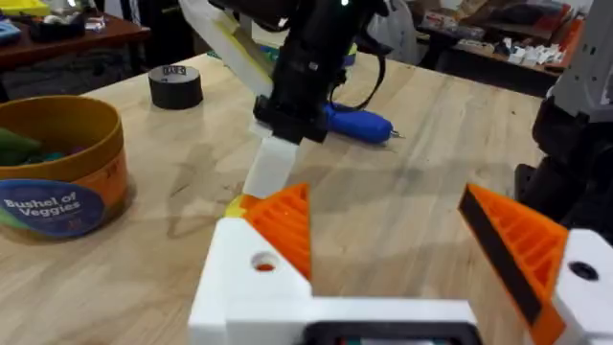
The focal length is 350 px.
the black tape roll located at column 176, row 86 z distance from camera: 575 millimeters
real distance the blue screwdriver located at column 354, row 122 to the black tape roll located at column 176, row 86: 298 millimeters
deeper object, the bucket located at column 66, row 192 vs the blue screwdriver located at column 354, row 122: the blue screwdriver
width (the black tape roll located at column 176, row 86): 81 millimeters
